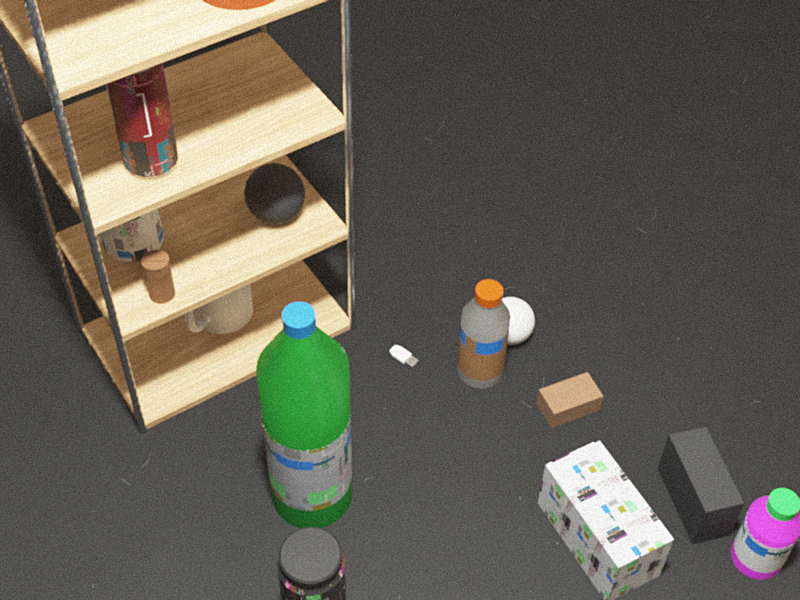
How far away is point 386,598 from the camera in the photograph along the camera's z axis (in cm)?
124.4

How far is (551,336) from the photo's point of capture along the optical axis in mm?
1467

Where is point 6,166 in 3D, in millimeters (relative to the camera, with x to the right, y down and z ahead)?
(-533, -181, 1638)

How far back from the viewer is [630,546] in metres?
1.198

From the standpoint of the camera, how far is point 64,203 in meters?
1.596

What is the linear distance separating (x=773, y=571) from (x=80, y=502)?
0.739m

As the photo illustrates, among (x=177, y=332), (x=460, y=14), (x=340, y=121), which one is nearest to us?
(x=340, y=121)

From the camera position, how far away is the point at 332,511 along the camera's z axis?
1.279 metres

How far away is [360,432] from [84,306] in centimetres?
38.7

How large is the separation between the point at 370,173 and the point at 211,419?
44.0 cm

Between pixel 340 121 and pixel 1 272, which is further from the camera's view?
pixel 1 272

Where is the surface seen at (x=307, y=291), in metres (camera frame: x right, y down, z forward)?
(-0.114, -0.011, 1.494)

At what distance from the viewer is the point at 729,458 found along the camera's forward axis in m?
1.360

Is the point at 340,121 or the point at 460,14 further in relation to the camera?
the point at 460,14

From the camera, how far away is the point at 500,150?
1.675m

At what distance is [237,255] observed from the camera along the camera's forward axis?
4.308 feet

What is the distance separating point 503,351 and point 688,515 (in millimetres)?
271
